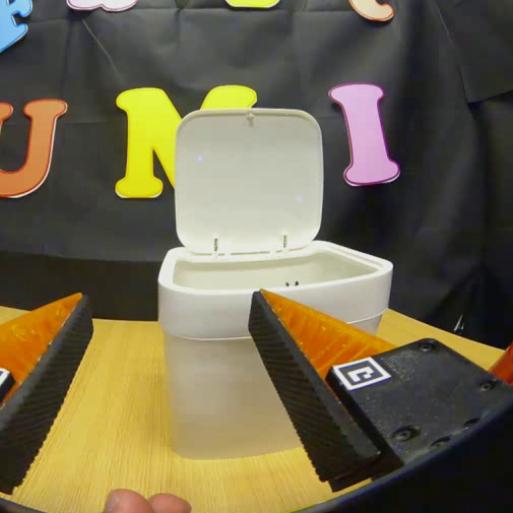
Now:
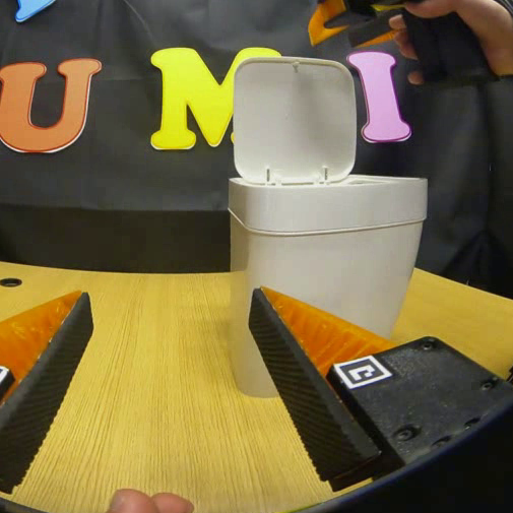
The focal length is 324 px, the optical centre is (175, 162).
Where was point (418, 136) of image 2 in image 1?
[407, 175]
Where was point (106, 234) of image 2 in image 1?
[70, 281]
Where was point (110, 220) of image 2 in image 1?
[73, 268]
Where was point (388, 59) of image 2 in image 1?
[375, 91]
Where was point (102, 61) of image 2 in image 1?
[68, 102]
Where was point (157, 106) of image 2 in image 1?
[123, 151]
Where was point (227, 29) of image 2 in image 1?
[198, 65]
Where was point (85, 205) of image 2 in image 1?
[49, 252]
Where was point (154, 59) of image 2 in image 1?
[120, 100]
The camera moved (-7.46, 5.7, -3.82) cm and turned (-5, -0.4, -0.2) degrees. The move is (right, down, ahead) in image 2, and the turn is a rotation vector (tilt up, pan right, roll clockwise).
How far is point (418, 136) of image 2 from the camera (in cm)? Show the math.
Match in image 1: (407, 175)
Lens distortion: too large to triangulate
Depth ≈ 70.5 cm
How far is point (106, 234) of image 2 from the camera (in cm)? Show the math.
Match in image 1: (70, 281)
Lens distortion: too large to triangulate
Depth ≈ 73.5 cm
